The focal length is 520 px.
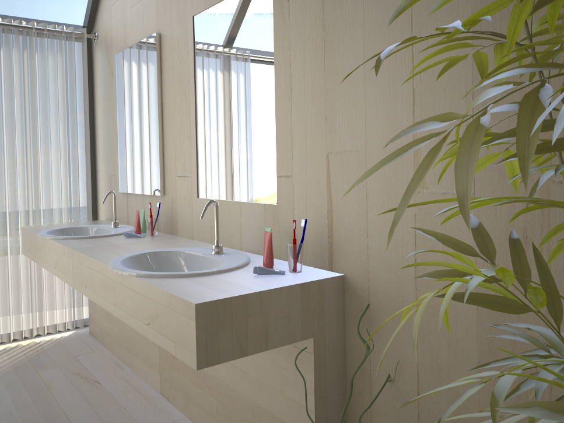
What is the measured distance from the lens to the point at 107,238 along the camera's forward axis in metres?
2.66

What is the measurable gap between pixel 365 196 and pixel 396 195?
0.12m

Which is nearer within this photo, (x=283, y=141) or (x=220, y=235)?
(x=283, y=141)

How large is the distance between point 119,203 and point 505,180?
2.68 meters

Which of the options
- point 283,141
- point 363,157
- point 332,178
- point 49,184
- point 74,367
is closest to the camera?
point 363,157

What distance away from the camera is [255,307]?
4.86 feet

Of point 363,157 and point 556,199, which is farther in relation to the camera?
point 363,157

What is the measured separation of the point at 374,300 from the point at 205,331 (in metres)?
0.52

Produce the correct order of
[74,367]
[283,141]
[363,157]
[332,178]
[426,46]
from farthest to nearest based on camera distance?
[74,367], [283,141], [332,178], [363,157], [426,46]

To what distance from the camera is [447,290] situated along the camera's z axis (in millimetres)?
658

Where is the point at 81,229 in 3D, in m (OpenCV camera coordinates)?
(-1.21, 0.10, 3.12)

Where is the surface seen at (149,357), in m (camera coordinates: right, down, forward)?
(-0.69, 0.75, 2.73)

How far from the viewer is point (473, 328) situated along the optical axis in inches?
51.7

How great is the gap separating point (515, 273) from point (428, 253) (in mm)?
797

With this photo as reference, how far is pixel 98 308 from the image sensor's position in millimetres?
3407

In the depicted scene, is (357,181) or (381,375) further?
(381,375)

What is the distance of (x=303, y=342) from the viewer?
65.3 inches

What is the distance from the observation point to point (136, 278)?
1.70m

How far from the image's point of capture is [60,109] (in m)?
3.49

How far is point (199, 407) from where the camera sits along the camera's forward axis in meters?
2.29

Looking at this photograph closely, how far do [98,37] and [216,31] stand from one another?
5.48ft

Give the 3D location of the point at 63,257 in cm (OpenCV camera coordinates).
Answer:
(-103, 22, 246)

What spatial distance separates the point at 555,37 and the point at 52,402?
2.70 m
